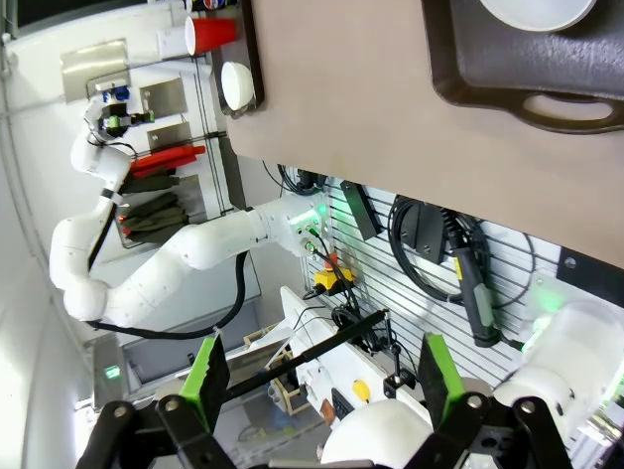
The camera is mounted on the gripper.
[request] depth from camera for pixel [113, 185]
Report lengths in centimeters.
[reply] That's 89.3 cm.
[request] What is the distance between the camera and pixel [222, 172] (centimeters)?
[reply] I'd say 471.0 cm.
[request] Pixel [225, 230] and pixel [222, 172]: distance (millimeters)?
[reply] Best guess: 4027 mm.
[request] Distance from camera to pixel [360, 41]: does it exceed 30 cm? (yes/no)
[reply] Yes.
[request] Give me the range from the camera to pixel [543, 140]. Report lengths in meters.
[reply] Approximately 0.275 m.
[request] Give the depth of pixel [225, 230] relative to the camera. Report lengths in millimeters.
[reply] Its depth is about 895 mm.
